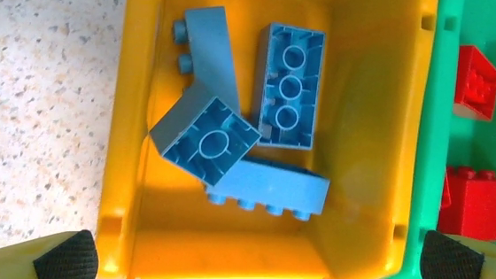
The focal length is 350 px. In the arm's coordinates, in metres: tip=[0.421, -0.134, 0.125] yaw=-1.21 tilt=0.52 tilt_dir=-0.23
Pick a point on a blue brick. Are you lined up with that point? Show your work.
Blue brick: pixel (290, 51)
Going straight down, the gripper lands at: (211, 189)
Gap right in the image ≈ 0.045 m
Gap up in the image ≈ 0.070 m
Image right, in the arm's axes = (cos(yaw), sin(yaw)) = (cos(-1.21), sin(-1.21)) = (0.353, -0.936)
Image up, in the arm's axes = (-sin(yaw), cos(yaw)) = (0.936, 0.353)
Move = gap right × image right + gap up × image up = 0.045 × (0.353, -0.936) + 0.070 × (0.936, 0.353) = (0.081, -0.017) m
New position = tip + move = (0.421, -0.134) + (0.081, -0.017) = (0.502, -0.151) m
Distance to move = √(0.081² + (-0.017)²) = 0.083 m
Lined up (within 0.02 m)? 0.083 ≥ 0.02, so no
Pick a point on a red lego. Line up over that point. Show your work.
Red lego: pixel (473, 215)
Going straight down, the gripper lands at: (211, 189)
Gap right in the image ≈ 0.159 m
Gap up in the image ≈ -0.025 m
Image right, in the arm's axes = (cos(yaw), sin(yaw)) = (cos(-1.21), sin(-1.21)) = (0.353, -0.936)
Image up, in the arm's axes = (-sin(yaw), cos(yaw)) = (0.936, 0.353)
Move = gap right × image right + gap up × image up = 0.159 × (0.353, -0.936) + (-0.025) × (0.936, 0.353) = (0.033, -0.158) m
New position = tip + move = (0.421, -0.134) + (0.033, -0.158) = (0.454, -0.292) m
Distance to move = √(0.033² + (-0.158)²) = 0.161 m
Lined up before the move (within 0.02 m)? 0.161 ≥ 0.02, so no
